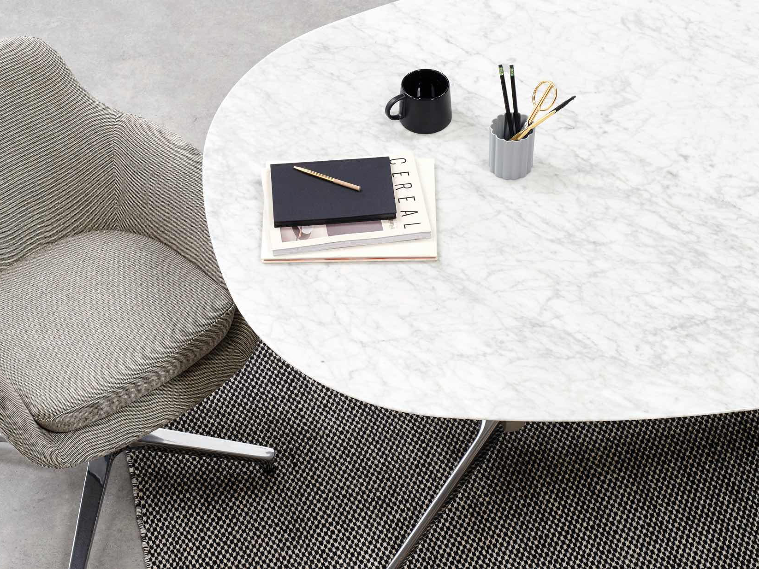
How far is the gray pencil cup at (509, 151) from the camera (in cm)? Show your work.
Opposite edges: (507, 116), (507, 180)
Physical size ~ 10.2 cm
Size in the image = 180 - 116 = 64 px
Focal length ~ 1020 px
Distance = focal length * physical size / size in the image = 1020 * 10.2 / 64 = 162.6 cm
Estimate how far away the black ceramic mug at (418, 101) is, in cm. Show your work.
Opposite edges: (384, 106), (451, 106)
Physical size ~ 11.2 cm
Size in the image = 451 - 384 = 67 px
Distance = focal length * physical size / size in the image = 1020 * 11.2 / 67 = 170.5 cm
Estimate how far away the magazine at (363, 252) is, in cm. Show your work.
Opposite edges: (261, 238), (438, 234)
Physical size ~ 26.9 cm
Size in the image = sqrt((438 - 261)**2 + (238 - 234)**2) = 177 px
Distance = focal length * physical size / size in the image = 1020 * 26.9 / 177 = 155.0 cm
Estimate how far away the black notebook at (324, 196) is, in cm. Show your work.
Opposite edges: (272, 197), (393, 188)
Physical size ~ 19.2 cm
Size in the image = sqrt((393 - 272)**2 + (197 - 188)**2) = 121 px
Distance = focal length * physical size / size in the image = 1020 * 19.2 / 121 = 161.9 cm
